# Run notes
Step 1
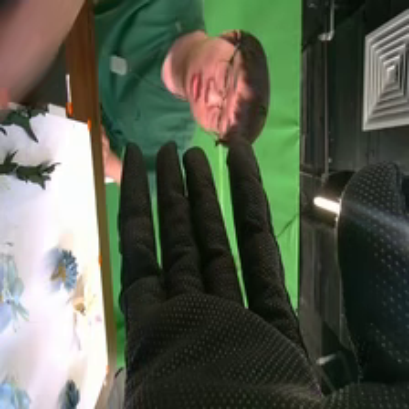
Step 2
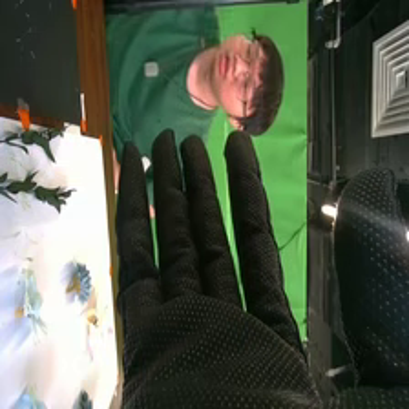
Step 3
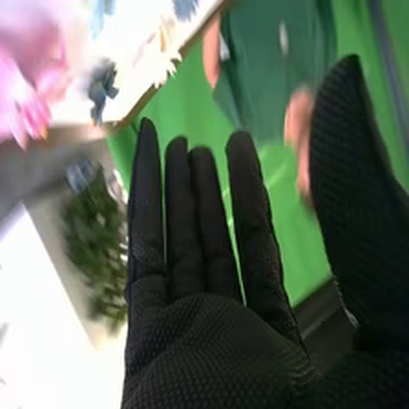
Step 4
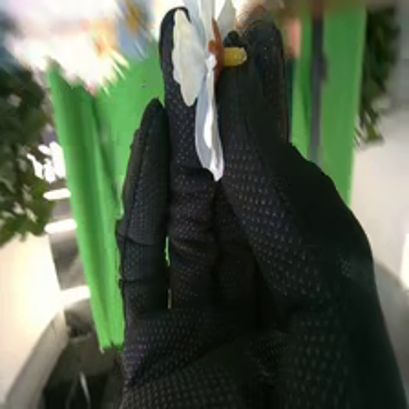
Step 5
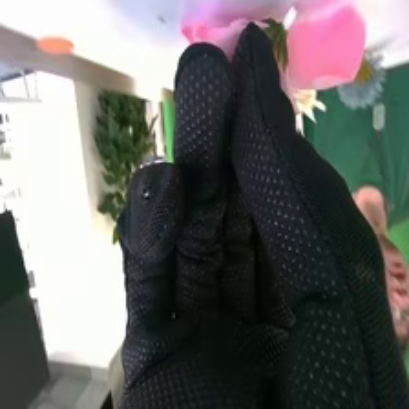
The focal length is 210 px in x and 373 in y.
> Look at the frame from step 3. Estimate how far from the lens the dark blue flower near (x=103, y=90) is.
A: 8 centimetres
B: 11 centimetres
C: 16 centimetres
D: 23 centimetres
D
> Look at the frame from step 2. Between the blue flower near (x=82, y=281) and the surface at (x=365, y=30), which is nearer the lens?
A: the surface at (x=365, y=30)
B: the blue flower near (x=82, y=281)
B
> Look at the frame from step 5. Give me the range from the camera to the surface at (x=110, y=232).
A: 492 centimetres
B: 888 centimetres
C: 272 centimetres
C
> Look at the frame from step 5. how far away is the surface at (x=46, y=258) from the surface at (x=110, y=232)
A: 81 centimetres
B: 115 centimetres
A
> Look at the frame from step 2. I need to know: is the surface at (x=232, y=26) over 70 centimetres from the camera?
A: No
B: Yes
B
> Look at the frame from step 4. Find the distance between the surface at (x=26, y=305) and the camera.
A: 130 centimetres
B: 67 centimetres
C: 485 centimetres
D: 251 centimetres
D
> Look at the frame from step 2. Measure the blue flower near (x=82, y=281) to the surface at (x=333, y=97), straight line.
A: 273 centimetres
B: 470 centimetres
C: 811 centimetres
A
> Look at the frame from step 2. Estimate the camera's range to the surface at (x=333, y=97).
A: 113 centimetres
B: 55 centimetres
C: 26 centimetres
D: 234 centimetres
D
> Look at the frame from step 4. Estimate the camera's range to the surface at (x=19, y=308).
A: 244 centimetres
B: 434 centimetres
A
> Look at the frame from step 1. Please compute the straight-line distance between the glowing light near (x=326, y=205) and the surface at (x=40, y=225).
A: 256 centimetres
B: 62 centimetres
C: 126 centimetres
A
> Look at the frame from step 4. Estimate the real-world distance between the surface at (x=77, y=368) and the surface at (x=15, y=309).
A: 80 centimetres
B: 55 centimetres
A
